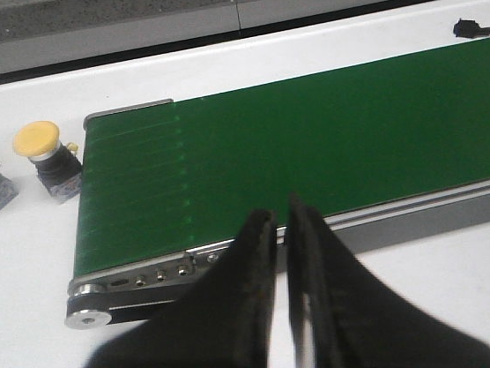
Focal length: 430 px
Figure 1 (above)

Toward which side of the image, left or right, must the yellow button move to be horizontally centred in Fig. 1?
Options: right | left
right
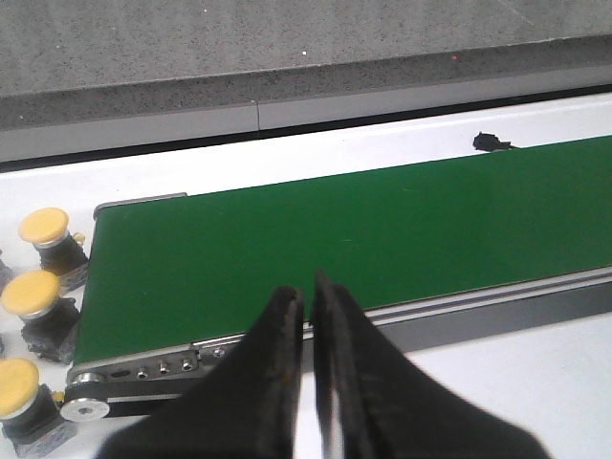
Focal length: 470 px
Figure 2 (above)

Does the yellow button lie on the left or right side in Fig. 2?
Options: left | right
left
